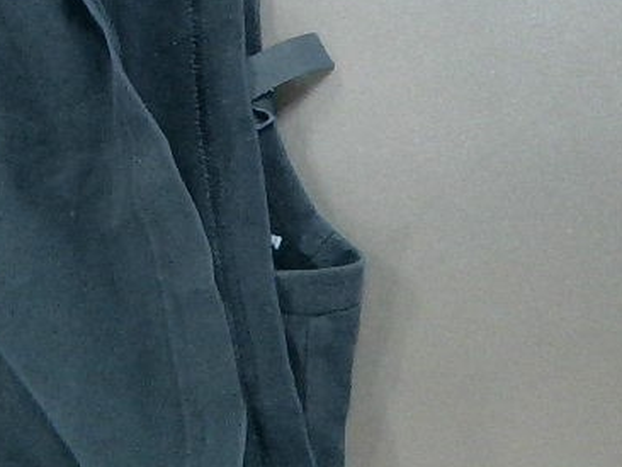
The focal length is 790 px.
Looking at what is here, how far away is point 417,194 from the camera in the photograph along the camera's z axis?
11.43 inches

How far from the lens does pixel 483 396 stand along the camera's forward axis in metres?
0.281

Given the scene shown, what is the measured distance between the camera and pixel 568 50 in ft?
0.938

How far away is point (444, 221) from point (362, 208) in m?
0.030

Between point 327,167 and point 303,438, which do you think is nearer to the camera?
point 303,438

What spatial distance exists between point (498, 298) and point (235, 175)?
4.12 inches

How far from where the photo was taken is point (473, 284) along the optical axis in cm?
28.4

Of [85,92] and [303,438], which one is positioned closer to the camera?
[303,438]

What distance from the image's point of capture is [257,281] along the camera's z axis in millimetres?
285

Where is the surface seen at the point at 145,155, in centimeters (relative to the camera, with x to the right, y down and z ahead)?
(-6.1, -2.9, 28.8)

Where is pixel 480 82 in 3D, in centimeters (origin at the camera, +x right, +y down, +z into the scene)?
(6.3, -5.6, 29.0)

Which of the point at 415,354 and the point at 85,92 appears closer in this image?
the point at 415,354

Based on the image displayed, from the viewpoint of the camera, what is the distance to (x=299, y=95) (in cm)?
30.1

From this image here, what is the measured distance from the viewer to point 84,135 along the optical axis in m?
0.309

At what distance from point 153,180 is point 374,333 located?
9.8 cm

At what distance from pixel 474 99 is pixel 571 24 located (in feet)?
0.148

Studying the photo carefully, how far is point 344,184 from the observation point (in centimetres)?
29.5

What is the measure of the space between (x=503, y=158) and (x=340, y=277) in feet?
0.244

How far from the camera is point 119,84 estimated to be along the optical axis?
0.284 meters

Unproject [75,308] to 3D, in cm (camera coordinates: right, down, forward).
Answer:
(-8.8, 2.8, 29.7)

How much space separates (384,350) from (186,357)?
72mm
